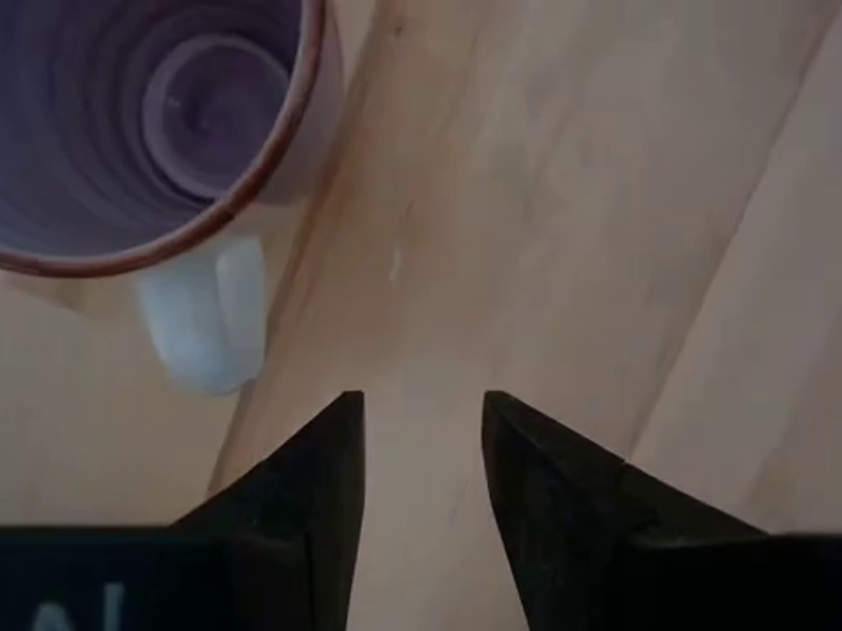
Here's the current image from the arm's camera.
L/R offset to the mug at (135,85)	left: 88 millimetres
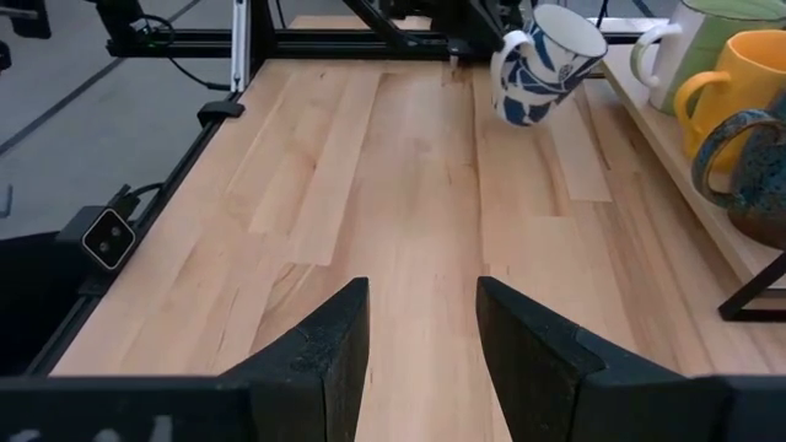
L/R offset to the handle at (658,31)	right: 256 millimetres
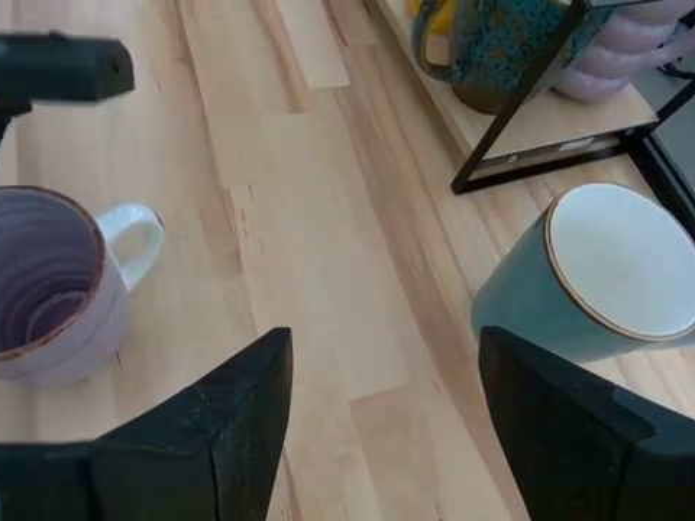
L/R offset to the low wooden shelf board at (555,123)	right: 164 millimetres
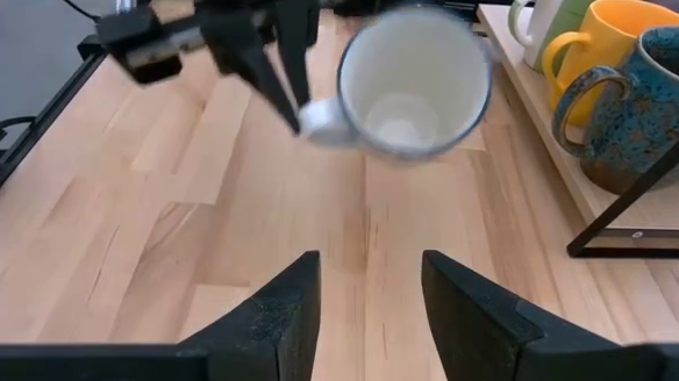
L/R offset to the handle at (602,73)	right: 174 millimetres
